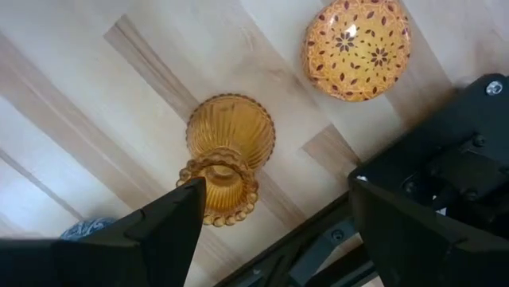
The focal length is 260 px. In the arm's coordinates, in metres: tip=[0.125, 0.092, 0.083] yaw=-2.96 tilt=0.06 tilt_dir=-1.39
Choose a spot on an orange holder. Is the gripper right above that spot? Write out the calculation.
Orange holder: at (231, 131)
Going straight down, the gripper lands at: (269, 139)
Error right in the picture ≈ -0.025 m
Error up in the picture ≈ 0.010 m
Picture right, in the arm's axes = (cos(yaw), sin(yaw)) = (cos(-2.96), sin(-2.96)) = (-0.984, -0.181)
Picture up, in the arm's axes = (-sin(yaw), cos(yaw)) = (0.181, -0.984)
Move = error right * picture right + error up * picture up = -0.025 * (-0.984, -0.181) + 0.010 * (0.181, -0.984) = (0.026, -0.005) m
Goal = tip + move = (0.125, 0.092) + (0.026, -0.005) = (0.151, 0.087) m
Length of the move = sqrt(0.026^2 + (-0.005)^2) = 0.026 m
Lined up (within 0.02 m)? 0.026 >= 0.02, so no
